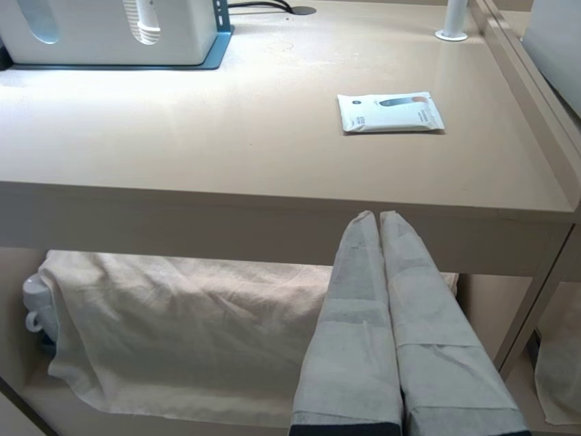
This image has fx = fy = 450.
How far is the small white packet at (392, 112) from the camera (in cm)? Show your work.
True size ≈ 12.1 cm
Edges: (340, 114), (437, 111)
Size in the image = √((437 − 340)² + (114 − 111)²) = 97 px
Distance from the camera = focal length × true size / size in the image = 450 × 12.1 / 97 = 56.1 cm
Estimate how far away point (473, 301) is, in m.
0.737
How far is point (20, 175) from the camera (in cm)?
45.8
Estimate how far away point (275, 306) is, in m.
0.758
